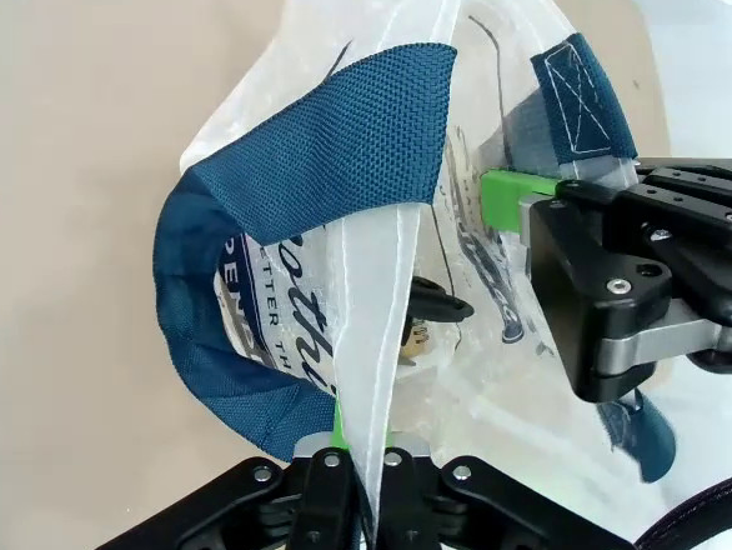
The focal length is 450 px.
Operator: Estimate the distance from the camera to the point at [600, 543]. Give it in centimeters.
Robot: It's roughly 6.7 centimetres from the lens.
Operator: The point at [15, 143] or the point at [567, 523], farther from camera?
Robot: I think the point at [15, 143].
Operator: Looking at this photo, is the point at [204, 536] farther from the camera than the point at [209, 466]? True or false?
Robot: False.
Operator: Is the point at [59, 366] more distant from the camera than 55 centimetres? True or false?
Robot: False.
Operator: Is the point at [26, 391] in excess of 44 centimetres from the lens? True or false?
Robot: False.
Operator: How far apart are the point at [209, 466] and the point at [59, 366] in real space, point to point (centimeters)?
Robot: 14.6 centimetres or so.
